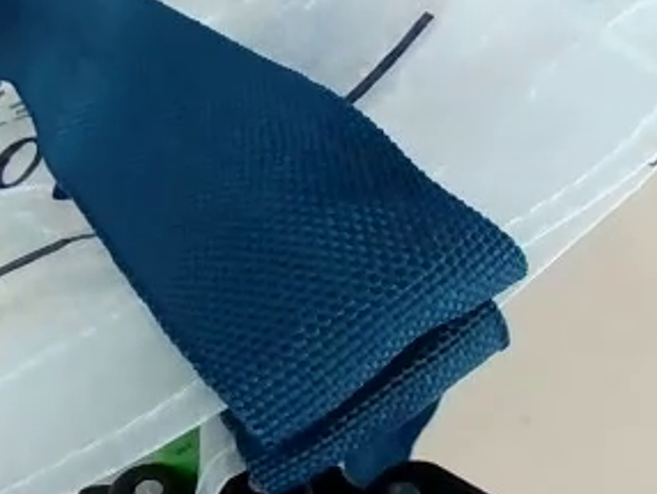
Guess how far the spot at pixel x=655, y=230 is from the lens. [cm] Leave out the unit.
39.1

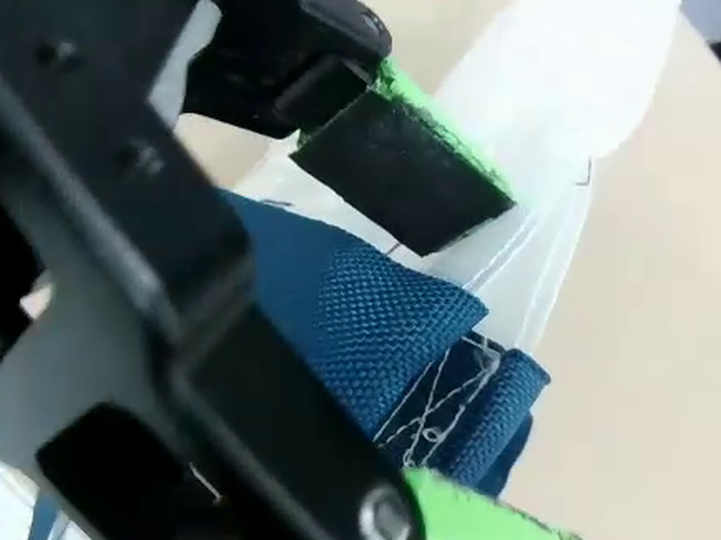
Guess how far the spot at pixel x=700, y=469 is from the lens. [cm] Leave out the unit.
36.9

